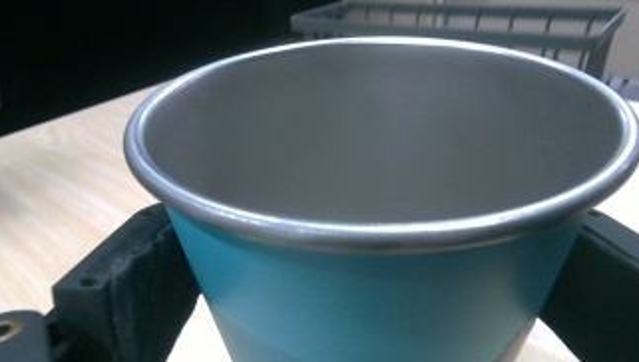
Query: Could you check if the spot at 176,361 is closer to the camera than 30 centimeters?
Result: Yes.
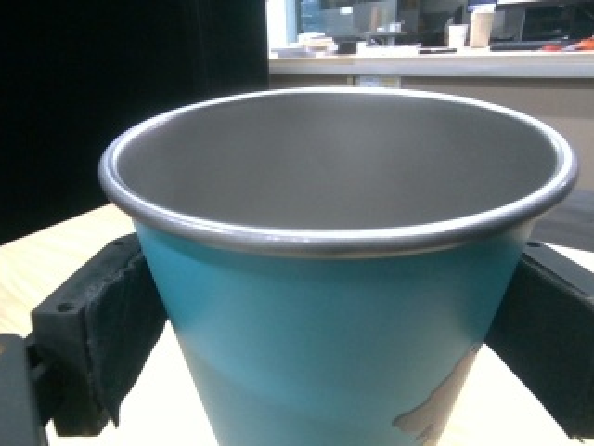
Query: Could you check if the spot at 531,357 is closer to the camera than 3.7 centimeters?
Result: No.
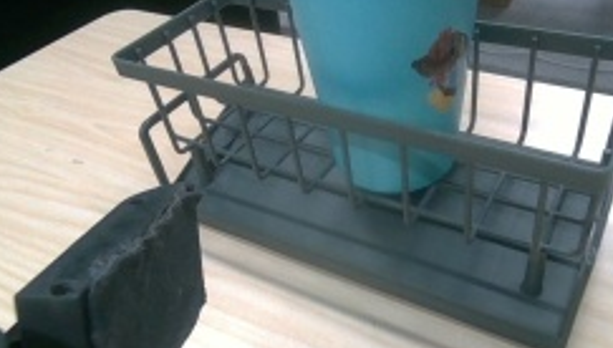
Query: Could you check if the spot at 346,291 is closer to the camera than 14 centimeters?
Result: No.
